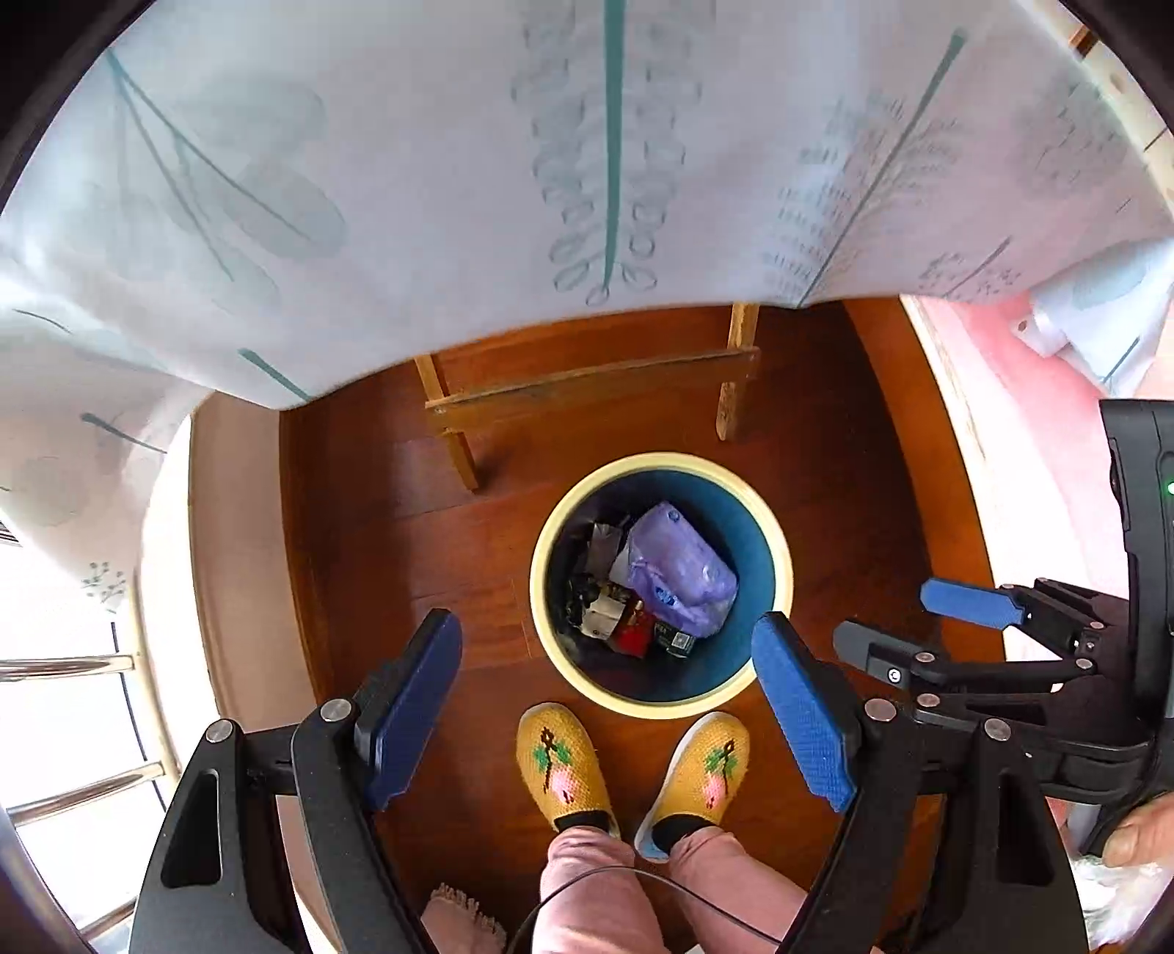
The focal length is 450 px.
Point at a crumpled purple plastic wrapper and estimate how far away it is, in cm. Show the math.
Location: (679, 577)
Opposite edges: (632, 527), (723, 624)
Span in pixels = √((723 − 632)² + (624 − 527)²) = 133 px
True span ≈ 15.4 cm
Depth = focal length × true span ÷ span in pixels = 450 × 15.4 ÷ 133 = 52.1 cm
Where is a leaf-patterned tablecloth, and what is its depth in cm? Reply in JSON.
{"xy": [514, 162], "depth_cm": 8.3}
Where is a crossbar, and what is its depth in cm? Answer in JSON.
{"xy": [588, 386], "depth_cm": 53.1}
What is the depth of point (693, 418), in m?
0.700
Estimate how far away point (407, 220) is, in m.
0.092
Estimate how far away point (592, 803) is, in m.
0.507
